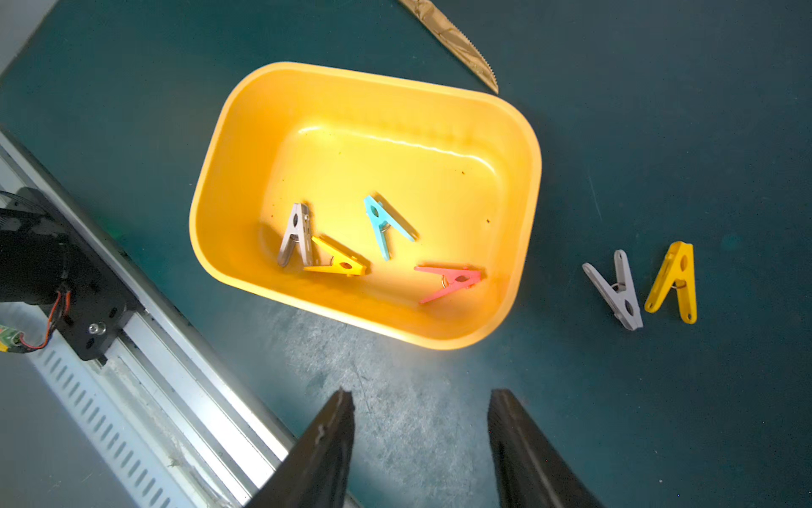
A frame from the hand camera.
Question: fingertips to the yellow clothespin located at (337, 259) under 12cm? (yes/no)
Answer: no

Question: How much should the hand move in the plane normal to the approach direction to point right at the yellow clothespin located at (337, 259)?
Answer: left by 7.1cm, then down by 3.3cm

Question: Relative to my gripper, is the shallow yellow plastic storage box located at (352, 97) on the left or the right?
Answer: left

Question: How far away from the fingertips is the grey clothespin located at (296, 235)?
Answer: about 21.3cm

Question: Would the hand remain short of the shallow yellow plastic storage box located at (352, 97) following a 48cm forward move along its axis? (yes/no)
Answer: no

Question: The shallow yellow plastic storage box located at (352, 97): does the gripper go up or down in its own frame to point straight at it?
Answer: up

